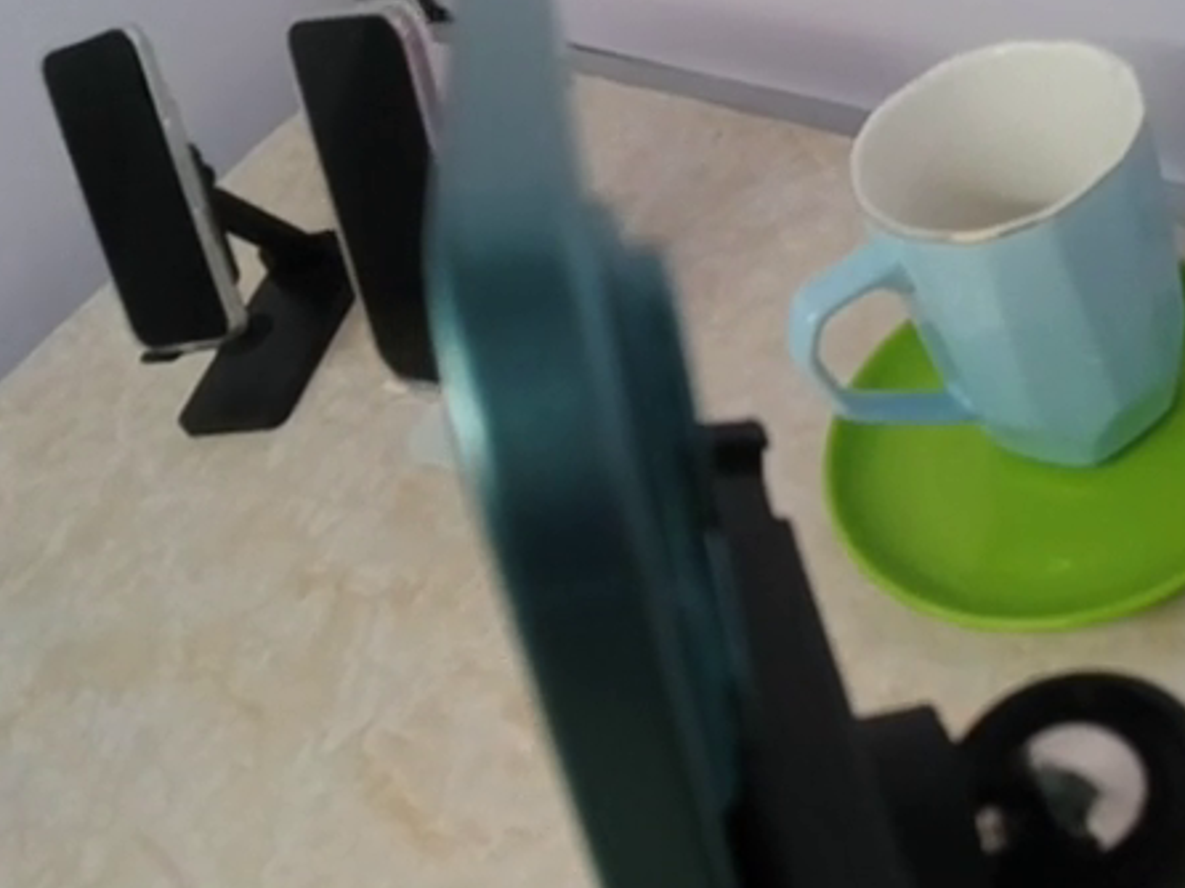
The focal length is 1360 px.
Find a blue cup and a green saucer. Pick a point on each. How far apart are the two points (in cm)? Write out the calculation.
Blue cup: at (1010, 192), depth ≈ 40.5 cm
Green saucer: at (992, 538), depth ≈ 41.0 cm
Gap in the image plane ≈ 10.5 cm
Depth gap = 41.0 − 40.5 = 0.5 cm
Straight-line distance = √(gap in the image plane² + depth gap²) = √(10.5² + 0.5²) = 10.5 cm
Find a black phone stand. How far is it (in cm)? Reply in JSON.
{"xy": [261, 370], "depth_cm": 62.6}
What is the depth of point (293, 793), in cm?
45.0
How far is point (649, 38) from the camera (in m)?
0.719
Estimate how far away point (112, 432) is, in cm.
66.0
